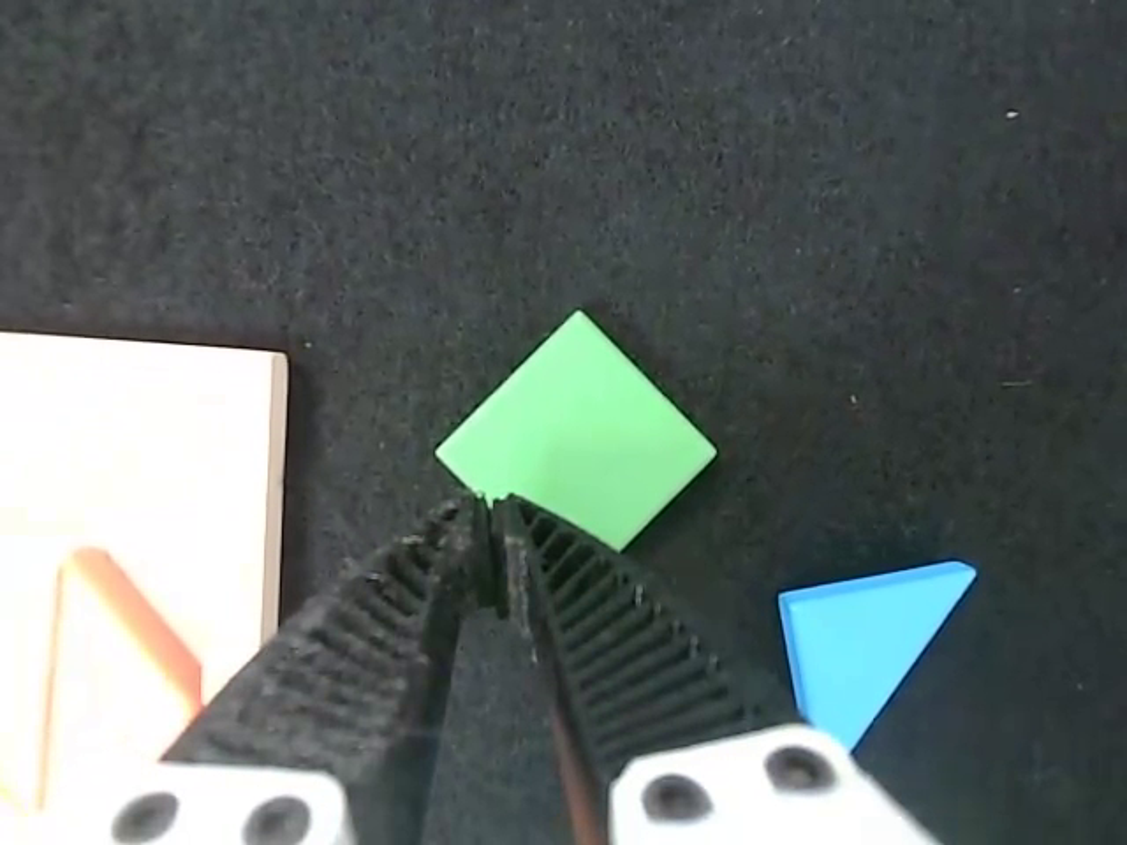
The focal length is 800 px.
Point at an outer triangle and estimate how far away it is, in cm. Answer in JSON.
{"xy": [876, 636], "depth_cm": 14.2}
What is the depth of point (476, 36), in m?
0.144
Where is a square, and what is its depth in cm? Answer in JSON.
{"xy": [576, 428], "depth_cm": 13.8}
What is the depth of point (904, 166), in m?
0.146
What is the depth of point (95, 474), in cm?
14.3
